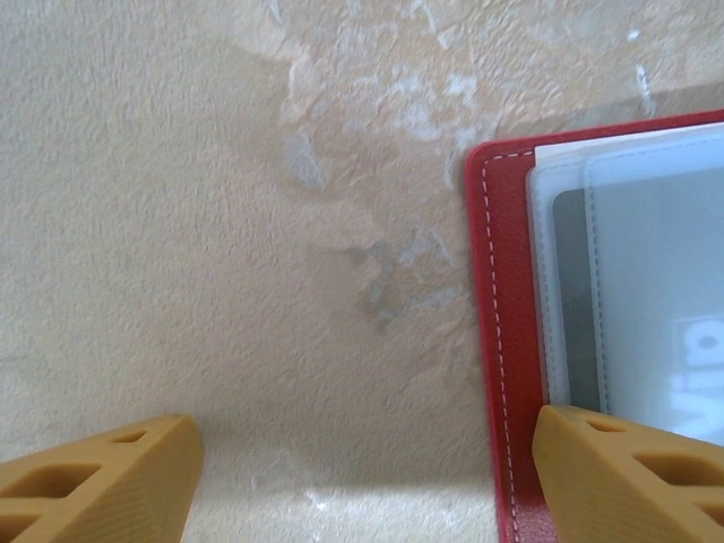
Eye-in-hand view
Estimate depth: pixel (354, 289). Use a full sentence.
Looking through the camera, pixel (354, 289) is about 3.6 inches away.
How far is pixel (243, 474) from me, looking through this camera? Use a full sentence.
The distance between the lens and pixel (243, 474) is 3.8 inches.
Under 2 inches from the camera, pixel (232, 373)? True or false?
false
How far is it from pixel (123, 231) over to pixel (243, 474)? Use a full sentence.
Measured in 3D, the distance from pixel (123, 231) to pixel (243, 474) is 2.3 inches.
Tell me how far into the scene pixel (166, 351) sits, measured from the camera. Use a full sentence.
Seen from the camera, pixel (166, 351) lies at a depth of 3.7 inches.
